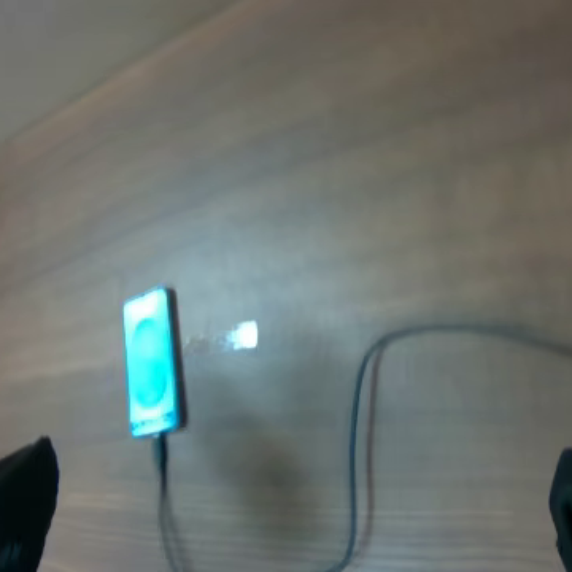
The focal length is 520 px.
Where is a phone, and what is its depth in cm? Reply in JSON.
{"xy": [156, 398], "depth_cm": 51.0}
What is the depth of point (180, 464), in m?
0.487
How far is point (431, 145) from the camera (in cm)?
41.1
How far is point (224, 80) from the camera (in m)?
0.555
